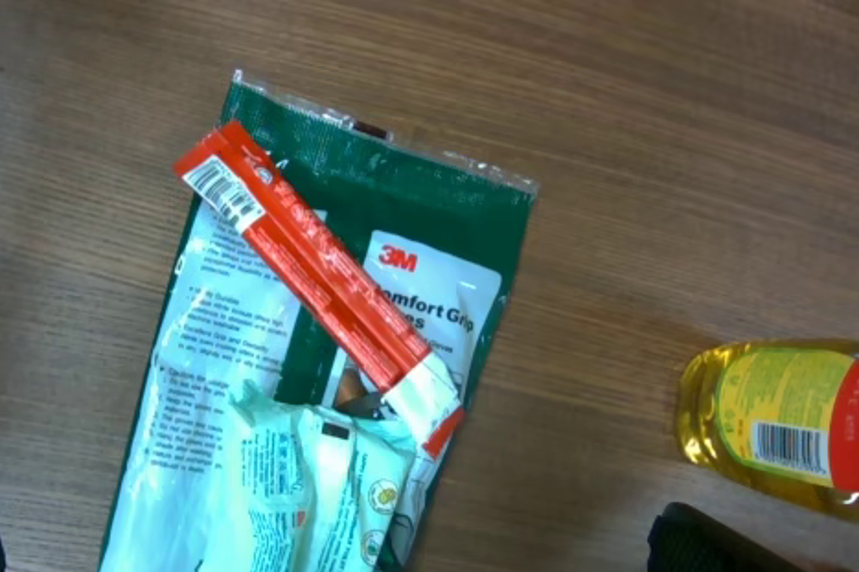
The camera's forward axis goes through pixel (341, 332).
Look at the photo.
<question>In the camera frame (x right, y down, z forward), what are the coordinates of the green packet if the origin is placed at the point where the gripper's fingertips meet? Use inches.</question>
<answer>(1.5, -3.3, 6.4)</answer>
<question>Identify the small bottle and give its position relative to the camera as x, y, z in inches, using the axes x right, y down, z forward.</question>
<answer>(6.7, 1.1, 8.5)</answer>
